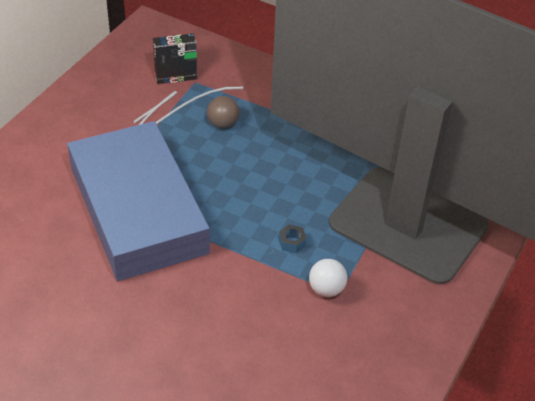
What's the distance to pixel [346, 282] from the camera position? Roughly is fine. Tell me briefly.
It's roughly 1.4 m from the lens.

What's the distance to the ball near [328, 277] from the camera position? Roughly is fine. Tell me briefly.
It's roughly 1.4 m from the lens.

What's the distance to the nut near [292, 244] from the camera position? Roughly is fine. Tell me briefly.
It's roughly 1.5 m from the lens.

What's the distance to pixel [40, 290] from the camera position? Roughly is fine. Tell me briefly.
It's roughly 1.4 m from the lens.

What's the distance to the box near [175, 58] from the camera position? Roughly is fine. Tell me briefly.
It's roughly 1.7 m from the lens.

